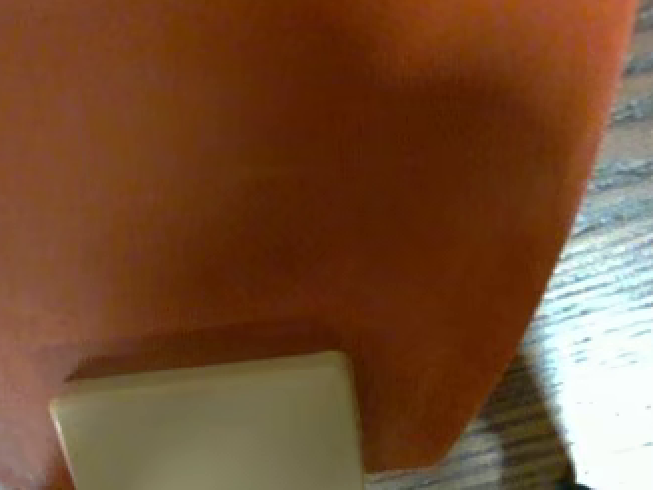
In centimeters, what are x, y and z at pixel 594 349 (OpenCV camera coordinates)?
(3.6, 1.4, 8.5)

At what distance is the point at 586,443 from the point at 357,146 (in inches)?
2.13

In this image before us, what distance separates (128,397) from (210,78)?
0.035 m

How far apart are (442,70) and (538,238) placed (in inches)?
0.88

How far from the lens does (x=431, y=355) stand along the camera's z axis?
80 mm

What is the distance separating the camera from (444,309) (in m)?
0.078

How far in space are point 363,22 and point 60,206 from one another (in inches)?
1.52

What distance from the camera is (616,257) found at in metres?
0.081

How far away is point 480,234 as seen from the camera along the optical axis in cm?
7.5

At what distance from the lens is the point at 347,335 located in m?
0.078

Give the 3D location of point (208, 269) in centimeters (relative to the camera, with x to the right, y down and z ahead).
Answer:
(-1.4, 0.3, 7.5)

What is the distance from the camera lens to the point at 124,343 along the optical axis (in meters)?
0.078

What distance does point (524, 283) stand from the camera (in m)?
0.078

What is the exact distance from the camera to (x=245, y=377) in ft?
0.220

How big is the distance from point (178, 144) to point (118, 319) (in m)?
0.023

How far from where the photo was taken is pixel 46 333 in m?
0.078

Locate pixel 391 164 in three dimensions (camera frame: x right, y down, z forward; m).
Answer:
(0.007, -0.009, 0.072)

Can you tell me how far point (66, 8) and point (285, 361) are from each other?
42 mm
